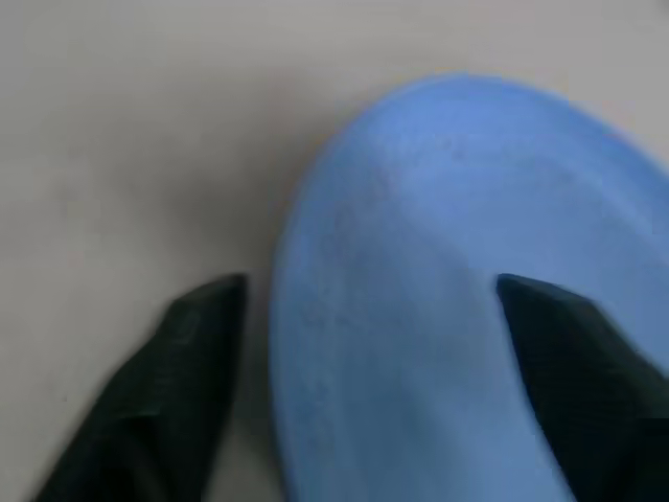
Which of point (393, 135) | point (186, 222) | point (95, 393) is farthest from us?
point (393, 135)

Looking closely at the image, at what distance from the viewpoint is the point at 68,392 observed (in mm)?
78

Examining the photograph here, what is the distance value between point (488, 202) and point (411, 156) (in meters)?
0.032

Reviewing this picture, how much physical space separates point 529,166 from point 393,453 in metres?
0.110

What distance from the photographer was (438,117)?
133 mm

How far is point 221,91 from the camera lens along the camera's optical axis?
0.121 meters

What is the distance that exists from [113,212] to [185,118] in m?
0.034

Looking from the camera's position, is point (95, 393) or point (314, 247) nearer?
point (95, 393)

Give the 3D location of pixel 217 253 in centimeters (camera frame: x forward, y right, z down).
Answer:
(9.9, -2.8, 0.0)

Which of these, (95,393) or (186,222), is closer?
(95,393)

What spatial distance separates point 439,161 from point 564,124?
0.197ft

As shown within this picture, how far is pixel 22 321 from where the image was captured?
0.266 feet

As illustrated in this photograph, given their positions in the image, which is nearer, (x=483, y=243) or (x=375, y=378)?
(x=375, y=378)

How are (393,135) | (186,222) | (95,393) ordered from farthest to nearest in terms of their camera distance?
(393,135) > (186,222) > (95,393)

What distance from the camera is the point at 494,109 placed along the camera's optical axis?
0.142m

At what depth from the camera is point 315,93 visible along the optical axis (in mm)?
132

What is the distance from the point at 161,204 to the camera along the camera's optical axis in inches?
3.98

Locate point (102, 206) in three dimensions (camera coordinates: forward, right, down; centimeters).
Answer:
(9.6, -5.4, -1.1)

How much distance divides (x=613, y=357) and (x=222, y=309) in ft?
0.236

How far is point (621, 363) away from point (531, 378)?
24 millimetres

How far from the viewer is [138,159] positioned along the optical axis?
104mm

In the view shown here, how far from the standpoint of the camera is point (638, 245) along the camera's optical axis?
0.167 m

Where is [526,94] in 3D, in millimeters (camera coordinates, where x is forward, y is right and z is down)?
(146, 68, -57)
